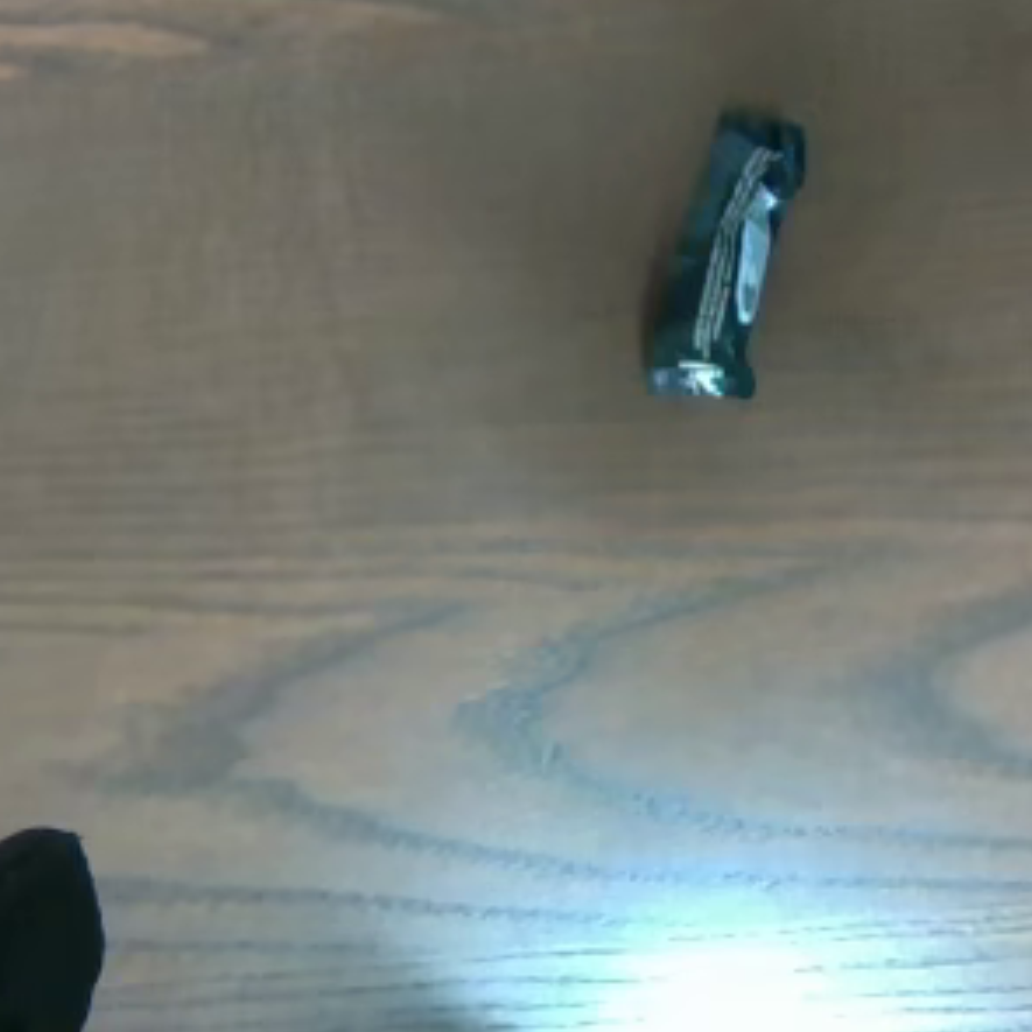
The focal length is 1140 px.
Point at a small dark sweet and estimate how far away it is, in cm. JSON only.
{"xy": [757, 159], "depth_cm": 31.3}
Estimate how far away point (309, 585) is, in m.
0.331
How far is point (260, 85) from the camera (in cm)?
35.1
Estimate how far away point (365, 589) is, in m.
0.329
